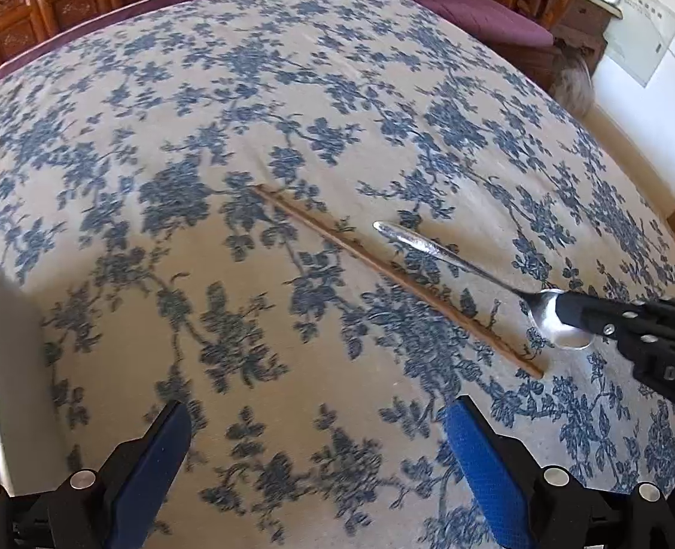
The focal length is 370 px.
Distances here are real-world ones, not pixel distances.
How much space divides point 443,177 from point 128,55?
1.271ft

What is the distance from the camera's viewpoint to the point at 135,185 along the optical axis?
8.82 inches

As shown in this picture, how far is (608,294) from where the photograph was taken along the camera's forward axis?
0.217 m

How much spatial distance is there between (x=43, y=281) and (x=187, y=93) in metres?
0.200

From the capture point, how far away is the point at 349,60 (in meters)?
0.331

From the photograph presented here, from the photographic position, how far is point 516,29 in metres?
0.768

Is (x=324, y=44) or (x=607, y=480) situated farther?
(x=324, y=44)

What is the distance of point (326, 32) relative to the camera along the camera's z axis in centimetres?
37.0

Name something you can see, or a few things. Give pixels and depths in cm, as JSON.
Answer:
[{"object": "metal spoon", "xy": [447, 255], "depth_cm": 21.4}, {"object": "brown wooden chopstick", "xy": [398, 280], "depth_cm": 20.0}]

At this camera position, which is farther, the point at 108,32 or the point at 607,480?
the point at 108,32

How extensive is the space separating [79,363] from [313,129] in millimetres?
225

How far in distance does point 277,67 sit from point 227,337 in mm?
269

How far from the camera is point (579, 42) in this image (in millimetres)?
1028

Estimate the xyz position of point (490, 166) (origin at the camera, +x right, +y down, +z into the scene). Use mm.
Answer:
(121, -87, 265)

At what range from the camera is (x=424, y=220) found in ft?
0.747

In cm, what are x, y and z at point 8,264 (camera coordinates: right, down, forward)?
(-23.3, -1.4, 18.4)

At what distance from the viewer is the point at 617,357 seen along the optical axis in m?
0.192

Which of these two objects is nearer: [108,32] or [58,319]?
[58,319]
